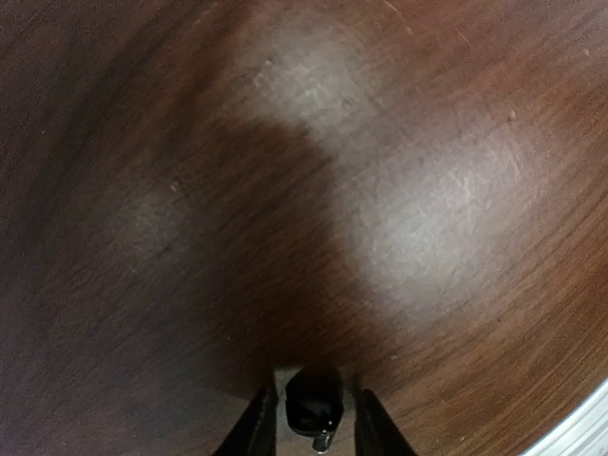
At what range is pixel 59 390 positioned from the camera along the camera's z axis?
0.089m

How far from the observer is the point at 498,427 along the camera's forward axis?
4.41 inches

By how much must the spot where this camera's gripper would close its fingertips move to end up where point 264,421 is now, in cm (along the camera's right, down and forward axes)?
(-1.4, -0.5, -1.9)

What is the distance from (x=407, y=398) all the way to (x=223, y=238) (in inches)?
3.20

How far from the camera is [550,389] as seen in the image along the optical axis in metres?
0.110

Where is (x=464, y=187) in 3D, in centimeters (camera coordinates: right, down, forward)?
(4.1, -1.4, 8.0)

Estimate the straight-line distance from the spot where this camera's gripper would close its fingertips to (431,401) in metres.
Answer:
0.044

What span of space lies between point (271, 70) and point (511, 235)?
0.271 ft

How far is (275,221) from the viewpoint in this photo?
0.079m

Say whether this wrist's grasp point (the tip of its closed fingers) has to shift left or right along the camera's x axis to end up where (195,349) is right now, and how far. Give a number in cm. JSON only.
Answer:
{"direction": "left", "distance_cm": 3.6}

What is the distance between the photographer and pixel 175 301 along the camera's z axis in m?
0.082

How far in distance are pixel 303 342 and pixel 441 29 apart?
0.312 ft

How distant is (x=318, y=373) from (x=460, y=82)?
0.093 meters

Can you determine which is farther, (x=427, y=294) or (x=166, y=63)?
(x=427, y=294)

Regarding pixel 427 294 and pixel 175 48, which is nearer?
pixel 175 48

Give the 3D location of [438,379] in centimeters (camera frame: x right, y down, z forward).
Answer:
(4.4, 4.9, 9.8)

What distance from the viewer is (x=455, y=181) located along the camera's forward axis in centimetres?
7.9

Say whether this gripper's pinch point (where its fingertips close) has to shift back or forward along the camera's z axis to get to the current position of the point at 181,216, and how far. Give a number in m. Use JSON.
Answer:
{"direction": "back", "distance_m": 0.017}

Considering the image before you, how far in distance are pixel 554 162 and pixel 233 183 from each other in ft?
0.319

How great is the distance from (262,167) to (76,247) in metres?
0.060

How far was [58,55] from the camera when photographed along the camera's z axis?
6.0cm

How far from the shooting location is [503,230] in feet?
0.277

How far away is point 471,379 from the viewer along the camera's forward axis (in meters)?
0.100

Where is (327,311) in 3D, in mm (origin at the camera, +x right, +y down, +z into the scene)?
(4, 20, 86)
